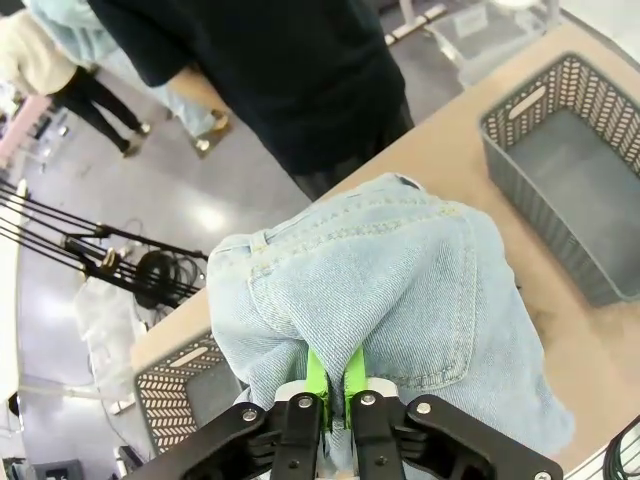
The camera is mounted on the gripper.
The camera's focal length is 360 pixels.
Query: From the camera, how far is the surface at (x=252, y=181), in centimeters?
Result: 191.0 cm
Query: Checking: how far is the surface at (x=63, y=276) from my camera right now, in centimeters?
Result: 252.8 cm
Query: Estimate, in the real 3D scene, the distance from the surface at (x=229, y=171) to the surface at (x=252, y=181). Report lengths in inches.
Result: 7.9 in
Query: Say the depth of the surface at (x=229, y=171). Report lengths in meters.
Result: 2.008 m
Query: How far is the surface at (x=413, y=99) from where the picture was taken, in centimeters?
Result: 165.8 cm
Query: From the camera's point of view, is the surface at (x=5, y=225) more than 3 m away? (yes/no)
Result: no
